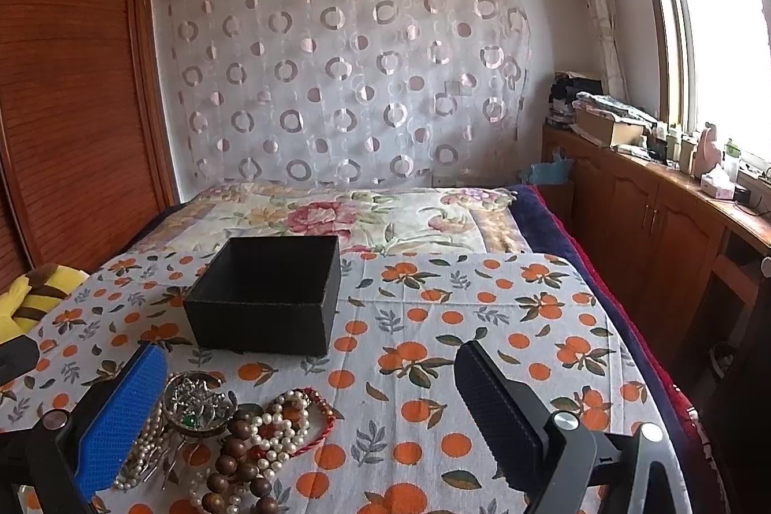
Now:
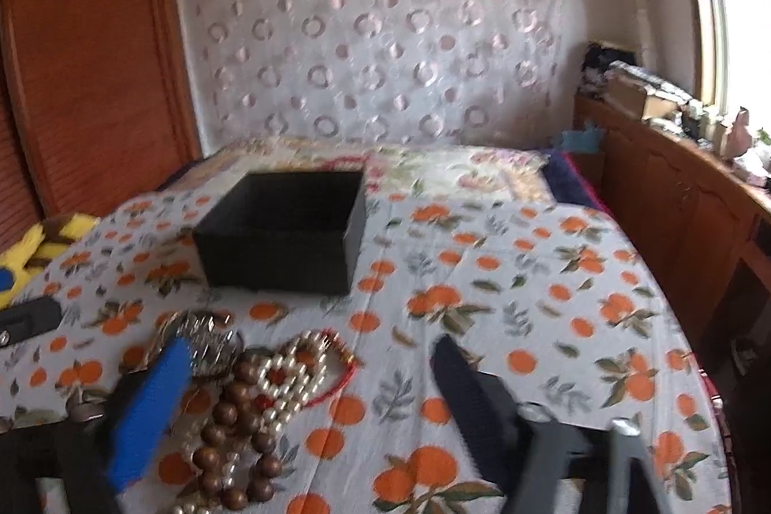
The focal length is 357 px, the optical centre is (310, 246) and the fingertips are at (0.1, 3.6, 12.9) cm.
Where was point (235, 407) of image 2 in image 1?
[234, 459]
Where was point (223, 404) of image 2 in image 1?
[223, 457]
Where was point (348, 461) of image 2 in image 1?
[333, 499]
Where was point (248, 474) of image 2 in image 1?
[249, 513]
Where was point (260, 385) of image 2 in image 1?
[254, 438]
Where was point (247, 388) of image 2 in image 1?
[243, 443]
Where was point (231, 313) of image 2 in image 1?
[222, 375]
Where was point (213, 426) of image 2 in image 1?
[217, 475]
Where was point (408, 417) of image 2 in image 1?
[382, 460]
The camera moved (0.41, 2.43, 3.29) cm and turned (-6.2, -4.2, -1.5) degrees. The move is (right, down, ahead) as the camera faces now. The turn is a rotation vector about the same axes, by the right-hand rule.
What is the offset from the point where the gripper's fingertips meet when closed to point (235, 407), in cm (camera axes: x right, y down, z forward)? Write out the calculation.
In image 1: (234, 459)
Lens distortion: too large to triangulate
Depth by eye ≈ 18.1 cm
Right of the camera ≈ -4.2 cm
Down from the camera ≈ 8.9 cm
From the fingertips = (right, down, depth) - fingertips = (-4.2, 8.9, 18.1) - (0.1, 3.6, 12.9) = (-4.3, 5.3, 5.2) cm
Between the fingers? no
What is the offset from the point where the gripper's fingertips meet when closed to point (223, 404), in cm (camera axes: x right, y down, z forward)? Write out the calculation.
In image 1: (223, 457)
Lens distortion: too large to triangulate
Depth by eye ≈ 17.9 cm
Right of the camera ≈ -4.8 cm
Down from the camera ≈ 8.7 cm
From the fingertips = (right, down, depth) - fingertips = (-4.8, 8.7, 17.9) - (0.1, 3.6, 12.9) = (-4.9, 5.1, 5.0) cm
Between the fingers? no
